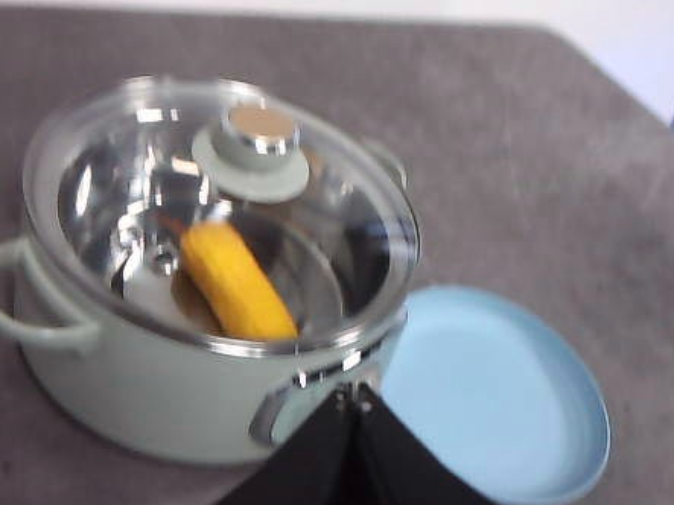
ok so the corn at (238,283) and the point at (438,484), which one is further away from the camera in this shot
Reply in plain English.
Of the corn at (238,283) and the point at (438,484), the more distant from the viewpoint is the corn at (238,283).

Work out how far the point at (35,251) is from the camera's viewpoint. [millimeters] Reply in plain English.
From the lens, the point at (35,251) is about 368 mm away.

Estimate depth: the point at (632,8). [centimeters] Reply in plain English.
The camera is separated from the point at (632,8) by 130.6 cm.

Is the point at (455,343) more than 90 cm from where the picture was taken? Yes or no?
no

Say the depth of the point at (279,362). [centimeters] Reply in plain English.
Relative to the camera, the point at (279,362) sits at a depth of 36.1 cm.

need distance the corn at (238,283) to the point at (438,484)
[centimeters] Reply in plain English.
distance from the corn at (238,283) to the point at (438,484) is roughly 36.5 cm

